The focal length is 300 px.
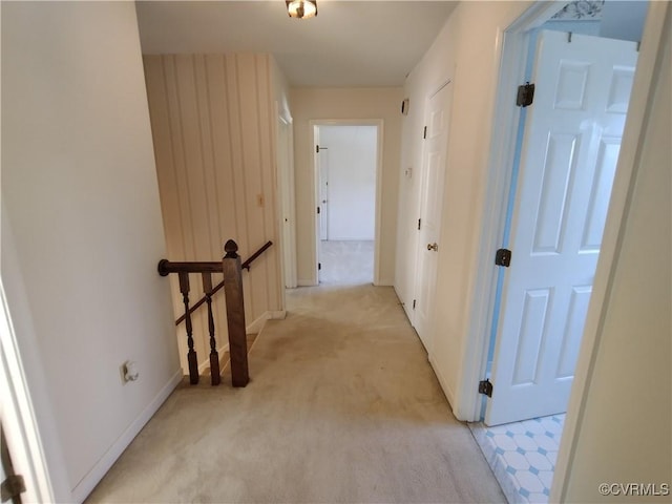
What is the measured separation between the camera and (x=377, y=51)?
7.93 ft

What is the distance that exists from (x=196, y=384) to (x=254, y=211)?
1491mm

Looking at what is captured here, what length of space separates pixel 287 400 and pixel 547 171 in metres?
1.86

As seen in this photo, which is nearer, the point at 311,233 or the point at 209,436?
the point at 209,436

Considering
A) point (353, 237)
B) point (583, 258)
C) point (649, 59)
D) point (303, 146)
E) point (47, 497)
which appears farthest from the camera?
point (353, 237)

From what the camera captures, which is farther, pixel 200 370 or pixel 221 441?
pixel 200 370

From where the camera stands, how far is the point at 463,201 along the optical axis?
65.3 inches

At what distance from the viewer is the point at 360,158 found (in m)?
6.37

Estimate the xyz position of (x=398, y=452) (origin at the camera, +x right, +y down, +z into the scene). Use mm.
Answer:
(311, 994, 1500)

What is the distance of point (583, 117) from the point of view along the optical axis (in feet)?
4.39

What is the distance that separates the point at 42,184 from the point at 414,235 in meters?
2.53

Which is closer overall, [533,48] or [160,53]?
[533,48]

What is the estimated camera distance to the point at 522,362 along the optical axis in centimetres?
160

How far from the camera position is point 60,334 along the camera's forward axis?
114 centimetres

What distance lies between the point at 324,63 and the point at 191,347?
2538 millimetres

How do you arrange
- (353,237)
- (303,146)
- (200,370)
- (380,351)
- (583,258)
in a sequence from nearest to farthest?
(583,258)
(380,351)
(200,370)
(303,146)
(353,237)

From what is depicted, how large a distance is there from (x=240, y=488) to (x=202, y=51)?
295cm

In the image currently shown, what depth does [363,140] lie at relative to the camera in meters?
6.26

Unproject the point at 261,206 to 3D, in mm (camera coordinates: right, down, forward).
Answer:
(-680, -420, 2773)

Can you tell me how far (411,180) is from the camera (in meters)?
3.00

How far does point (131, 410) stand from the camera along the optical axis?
5.04 feet

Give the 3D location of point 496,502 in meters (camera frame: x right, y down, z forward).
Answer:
(0.67, 1.05, 1.27)

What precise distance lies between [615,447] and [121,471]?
6.15 feet
